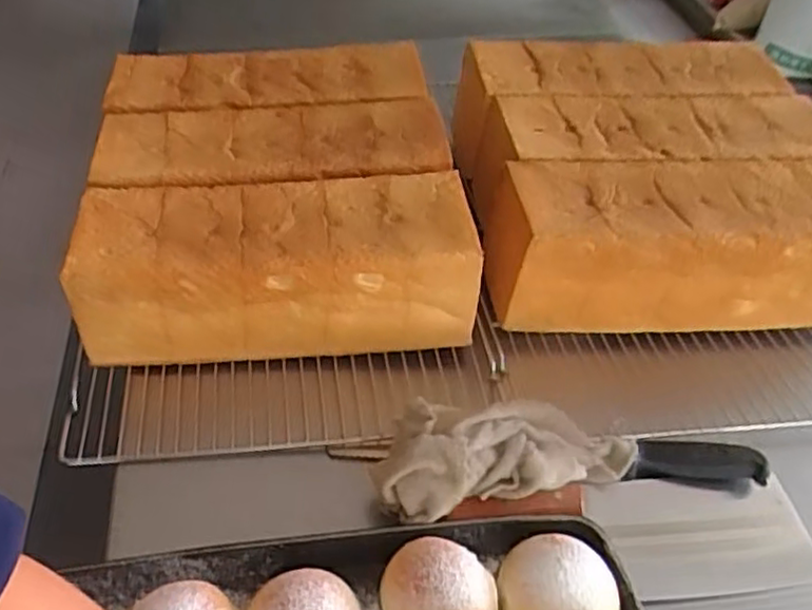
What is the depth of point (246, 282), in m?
0.61
